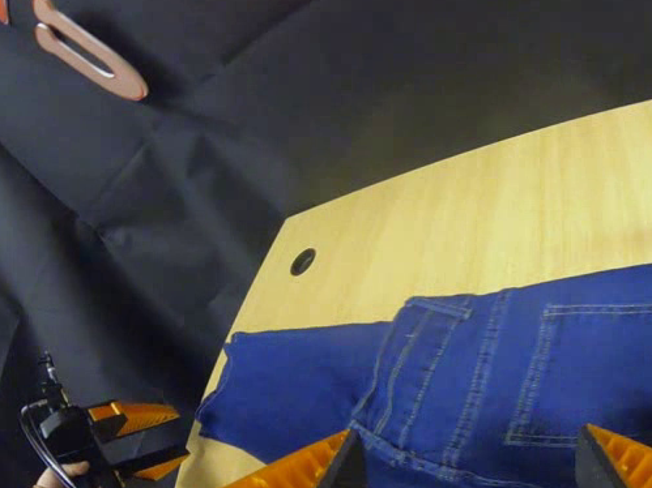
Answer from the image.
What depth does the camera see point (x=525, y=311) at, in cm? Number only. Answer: 25.2
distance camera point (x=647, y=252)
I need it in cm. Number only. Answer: 24.9
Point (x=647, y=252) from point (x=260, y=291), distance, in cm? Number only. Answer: 55.4
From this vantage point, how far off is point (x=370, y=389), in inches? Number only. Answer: 11.7
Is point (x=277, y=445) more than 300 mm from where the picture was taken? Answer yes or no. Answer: Yes.
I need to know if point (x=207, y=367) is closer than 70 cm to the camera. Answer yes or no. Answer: No.
